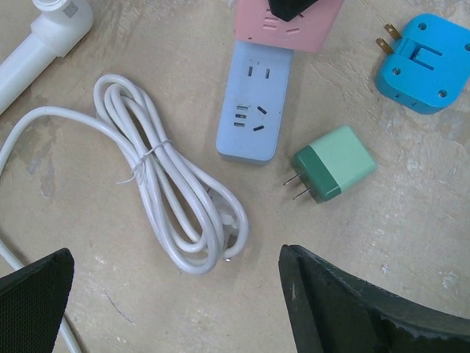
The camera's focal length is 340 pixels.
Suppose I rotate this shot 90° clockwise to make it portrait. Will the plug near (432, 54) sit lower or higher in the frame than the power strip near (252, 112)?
Lower.
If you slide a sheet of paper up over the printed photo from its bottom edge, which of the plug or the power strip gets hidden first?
The power strip.
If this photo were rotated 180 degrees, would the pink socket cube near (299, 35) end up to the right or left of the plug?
Right.
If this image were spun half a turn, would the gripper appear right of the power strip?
Yes.
